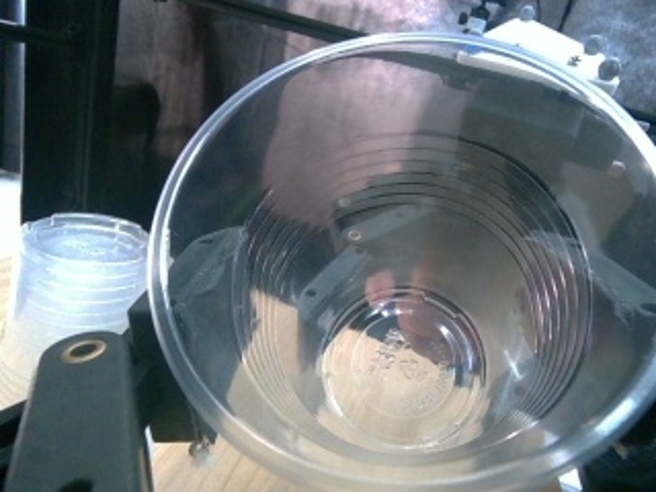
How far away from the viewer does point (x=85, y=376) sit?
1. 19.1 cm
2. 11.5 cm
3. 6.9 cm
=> 3
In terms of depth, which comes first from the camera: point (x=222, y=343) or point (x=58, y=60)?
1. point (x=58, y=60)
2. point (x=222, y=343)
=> 2
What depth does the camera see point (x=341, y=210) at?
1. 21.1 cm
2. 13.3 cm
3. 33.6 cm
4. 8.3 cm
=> 2
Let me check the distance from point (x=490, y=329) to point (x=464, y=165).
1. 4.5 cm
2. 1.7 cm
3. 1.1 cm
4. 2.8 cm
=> 1
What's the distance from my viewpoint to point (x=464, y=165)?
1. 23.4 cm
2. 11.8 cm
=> 2
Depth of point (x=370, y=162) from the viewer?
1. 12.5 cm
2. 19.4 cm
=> 1
